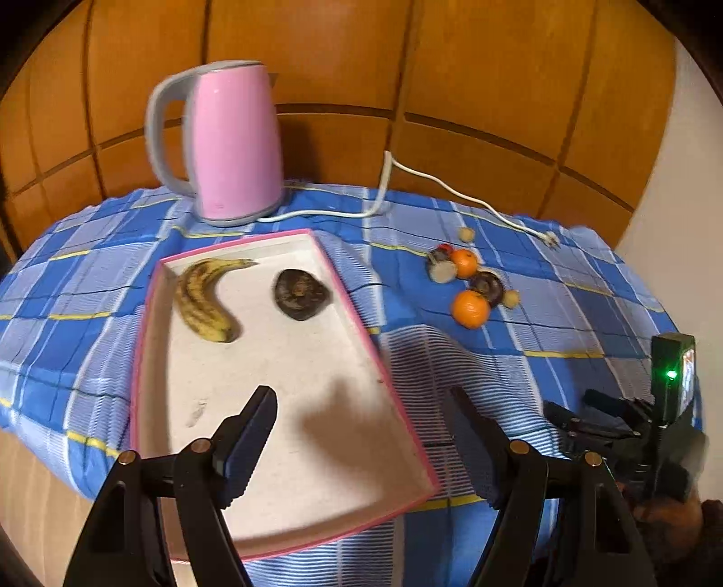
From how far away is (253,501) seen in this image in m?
0.140

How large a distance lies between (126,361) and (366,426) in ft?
0.687

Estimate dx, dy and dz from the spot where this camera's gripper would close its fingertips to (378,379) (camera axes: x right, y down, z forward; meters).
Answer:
(0.014, 0.012, 0.065)

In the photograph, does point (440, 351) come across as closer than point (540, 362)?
Yes

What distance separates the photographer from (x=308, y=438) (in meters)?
0.178

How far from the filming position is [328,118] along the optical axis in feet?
1.349

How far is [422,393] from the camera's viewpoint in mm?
214

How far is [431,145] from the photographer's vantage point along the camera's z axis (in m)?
0.448

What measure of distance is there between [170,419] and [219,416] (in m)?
0.044

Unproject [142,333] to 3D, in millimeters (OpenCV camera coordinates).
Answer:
(-187, 16, 185)

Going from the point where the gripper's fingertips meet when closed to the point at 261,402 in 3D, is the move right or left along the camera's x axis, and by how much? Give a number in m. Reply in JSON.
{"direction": "left", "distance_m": 0.036}

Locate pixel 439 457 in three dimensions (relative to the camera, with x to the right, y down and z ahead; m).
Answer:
(0.058, 0.104, 0.177)

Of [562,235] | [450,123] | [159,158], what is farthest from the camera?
[562,235]

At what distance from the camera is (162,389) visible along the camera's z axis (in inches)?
7.17

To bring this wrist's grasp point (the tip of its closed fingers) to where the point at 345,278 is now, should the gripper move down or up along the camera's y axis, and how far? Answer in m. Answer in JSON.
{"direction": "up", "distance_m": 0.072}

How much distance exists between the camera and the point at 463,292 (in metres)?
0.272

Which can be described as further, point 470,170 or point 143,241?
point 470,170

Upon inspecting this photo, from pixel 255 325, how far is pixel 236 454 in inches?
7.20

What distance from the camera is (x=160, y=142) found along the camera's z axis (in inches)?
9.02

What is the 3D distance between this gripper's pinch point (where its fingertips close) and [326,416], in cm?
7.6

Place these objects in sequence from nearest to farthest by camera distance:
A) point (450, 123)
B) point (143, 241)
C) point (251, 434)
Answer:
point (251, 434)
point (143, 241)
point (450, 123)

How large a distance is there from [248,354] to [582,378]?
359 mm

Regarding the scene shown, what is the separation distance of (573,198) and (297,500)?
2.525ft

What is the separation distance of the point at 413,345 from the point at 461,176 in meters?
0.434

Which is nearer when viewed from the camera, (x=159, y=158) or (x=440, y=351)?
(x=440, y=351)

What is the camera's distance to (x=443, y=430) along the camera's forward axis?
19.2 centimetres

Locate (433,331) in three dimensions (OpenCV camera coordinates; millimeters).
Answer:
(62, 14, 228)
